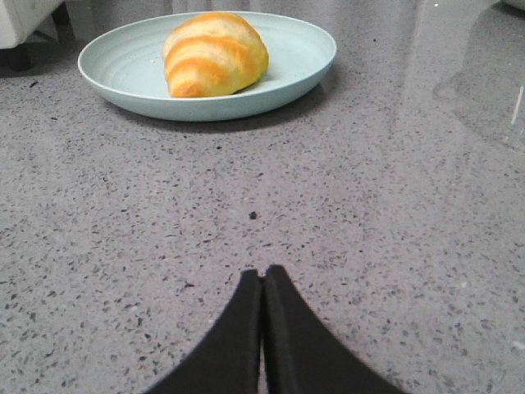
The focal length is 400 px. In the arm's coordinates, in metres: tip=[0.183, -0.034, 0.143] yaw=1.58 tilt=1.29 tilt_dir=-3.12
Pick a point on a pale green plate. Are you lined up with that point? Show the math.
Pale green plate: at (296, 70)
Spot straight below the gripper: (273, 367)
Error right in the image ≈ 0.028 m
Error up in the image ≈ 0.261 m
Image right, in the arm's axes = (cos(yaw), sin(yaw)) = (cos(1.58), sin(1.58)) = (-0.009, 1.000)
Image up, in the arm's axes = (-sin(yaw), cos(yaw)) = (-1.000, -0.009)
Move = error right × image right + error up × image up = 0.028 × (-0.009, 1.000) + 0.261 × (-1.000, -0.009) = (-0.261, 0.026) m
Goal = tip + move = (0.183, -0.034) + (-0.261, 0.026) = (-0.078, -0.008) m
Distance to move = √((-0.261)² + 0.026²) = 0.262 m
Lined up (within 0.02 m)? 0.262 ≥ 0.02, so no
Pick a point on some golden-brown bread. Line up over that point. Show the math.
Golden-brown bread: at (215, 53)
Spot straight below the gripper: (273, 367)
Error right in the image ≈ -0.032 m
Error up in the image ≈ 0.213 m
Image right, in the arm's axes = (cos(yaw), sin(yaw)) = (cos(1.58), sin(1.58)) = (-0.009, 1.000)
Image up, in the arm's axes = (-sin(yaw), cos(yaw)) = (-1.000, -0.009)
Move = error right × image right + error up × image up = -0.032 × (-0.009, 1.000) + 0.213 × (-1.000, -0.009) = (-0.213, -0.034) m
Goal = tip + move = (0.183, -0.034) + (-0.213, -0.034) = (-0.030, -0.068) m
Distance to move = √((-0.213)² + (-0.034)²) = 0.216 m
Lined up already (within 0.02 m)? 0.216 ≥ 0.02, so no
